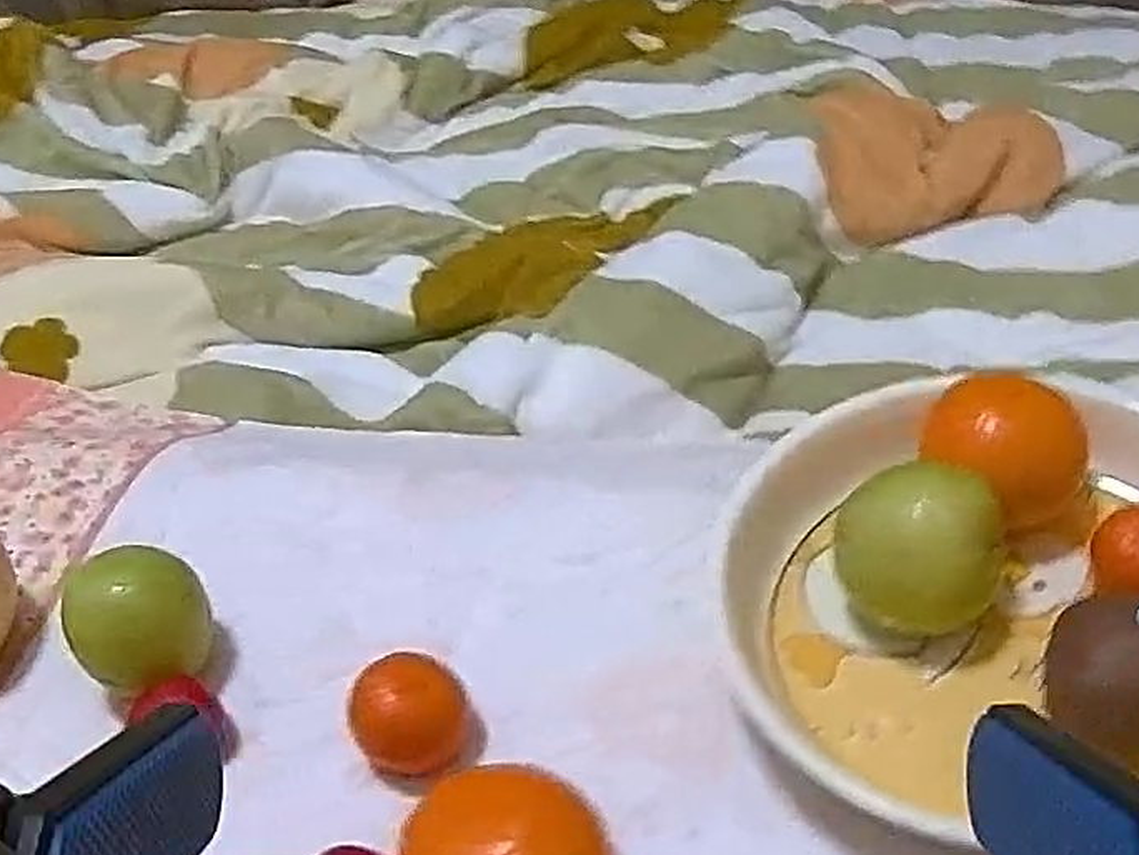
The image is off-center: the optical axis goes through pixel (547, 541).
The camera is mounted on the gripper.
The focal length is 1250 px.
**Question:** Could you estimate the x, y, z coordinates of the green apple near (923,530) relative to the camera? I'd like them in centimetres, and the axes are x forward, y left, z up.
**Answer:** (36.2, -10.1, -3.2)

